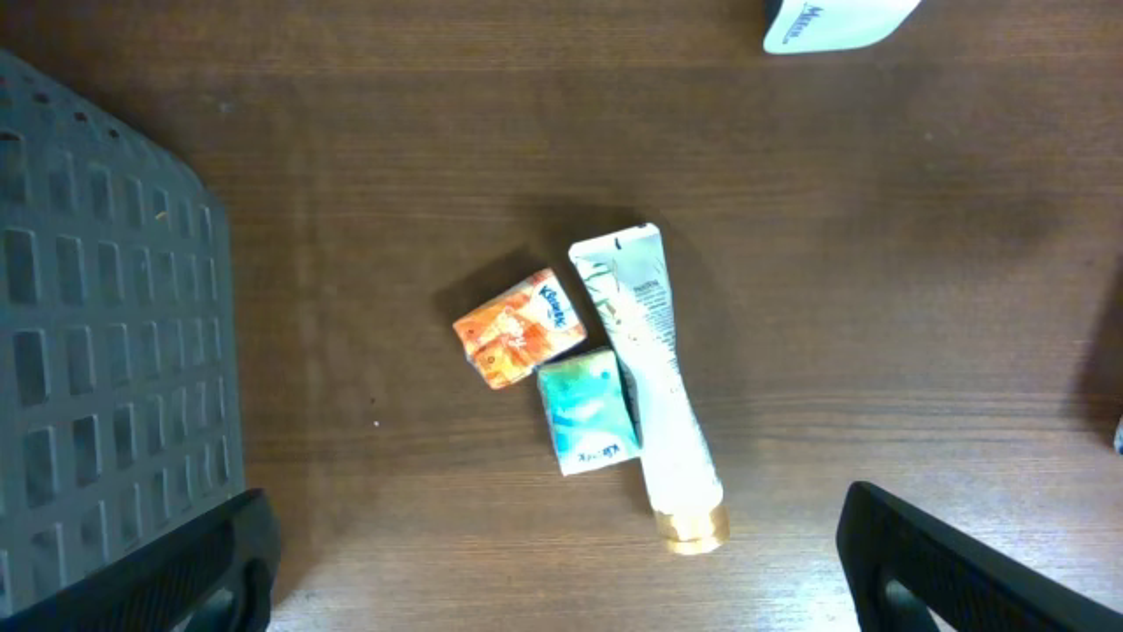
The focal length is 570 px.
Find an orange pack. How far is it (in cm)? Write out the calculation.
Pixel: (520, 327)
Endpoints: (469, 361), (569, 302)
Span in pixels = √((569 − 469)² + (361 − 302)²) = 116 px
Actual span ≈ 7.6 cm
Depth = focal length × actual span / span in pixels = 570 × 7.6 / 116 = 37.3 cm
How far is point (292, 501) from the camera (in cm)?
39.4
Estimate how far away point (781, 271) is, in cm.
40.3
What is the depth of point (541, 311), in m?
0.372
